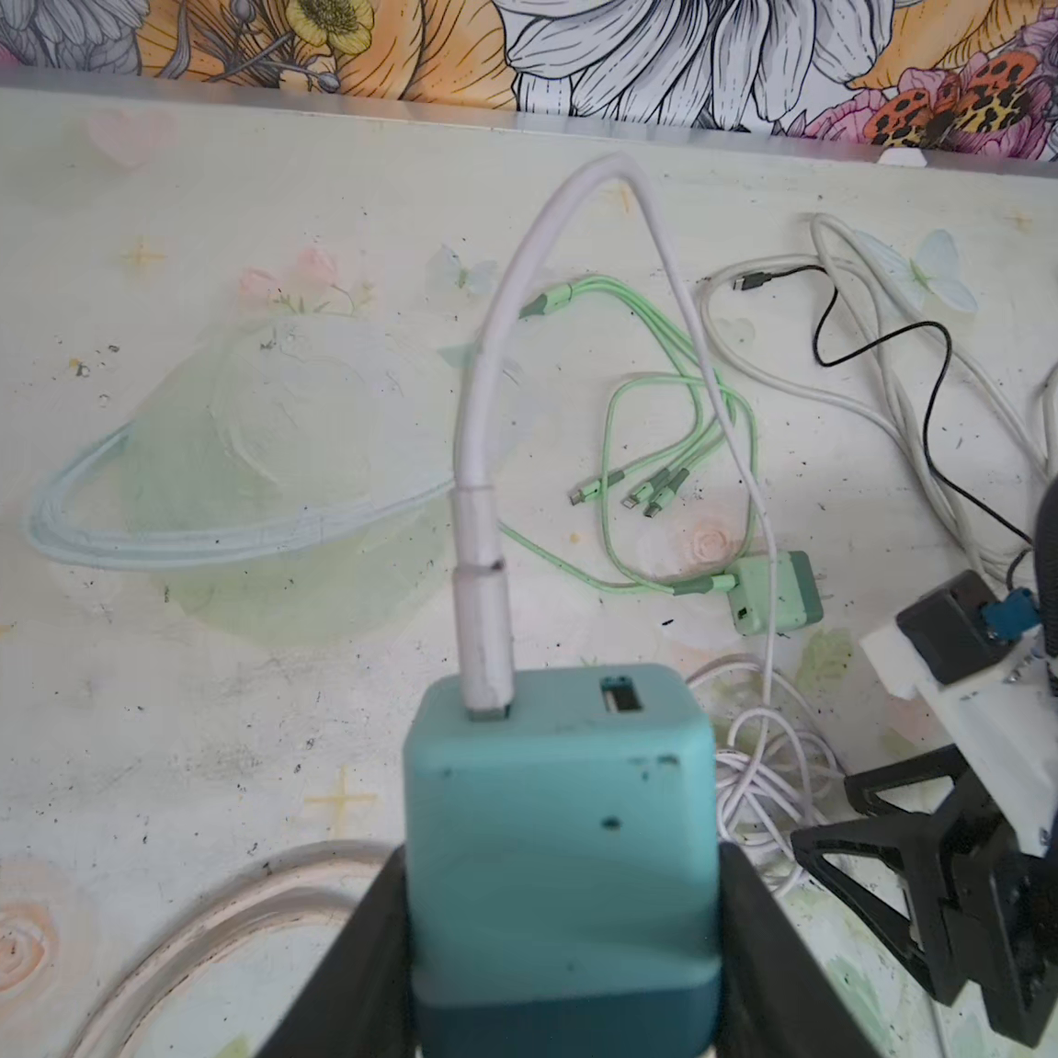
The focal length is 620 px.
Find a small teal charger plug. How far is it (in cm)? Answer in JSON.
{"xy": [563, 844], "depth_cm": 7.6}
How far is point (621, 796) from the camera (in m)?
0.076
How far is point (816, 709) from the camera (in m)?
0.365
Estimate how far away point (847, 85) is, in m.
0.528
